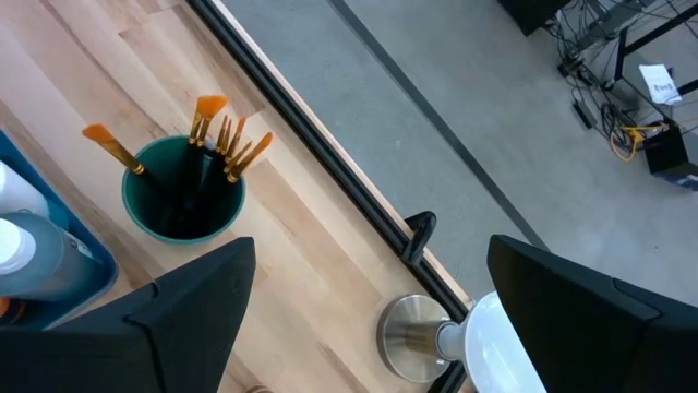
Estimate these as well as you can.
1. Give me the depth of the metal stand at x=436, y=326. Report lengths in centimeters. Digits only.
38.1
2. Determine the additional camera distance of point x=47, y=44 over point x=53, y=318. Report lengths in centimeters. Digits only.
10.4
3. Which is closest to the camera between point x=649, y=185 and point x=254, y=235?
point x=254, y=235
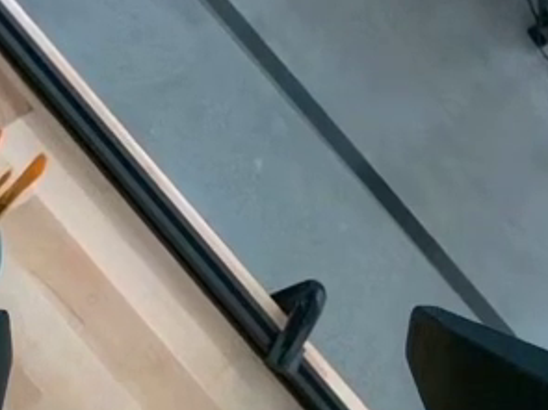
4. Give me the depth of point x=67, y=273. Report lengths in centimeters. Digits only.
41.1
5. Which is closest to the camera between point x=366, y=15 and point x=298, y=303?
point x=298, y=303
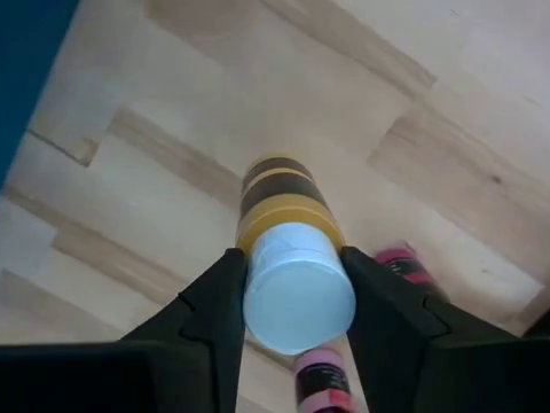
6. Give me the depth of point x=461, y=230. Report lengths in centimeters. Digits only.
21.9
7. Which is closest to the camera between the yellow-brown paint bottle at x=287, y=207 and point x=401, y=135?
yellow-brown paint bottle at x=287, y=207
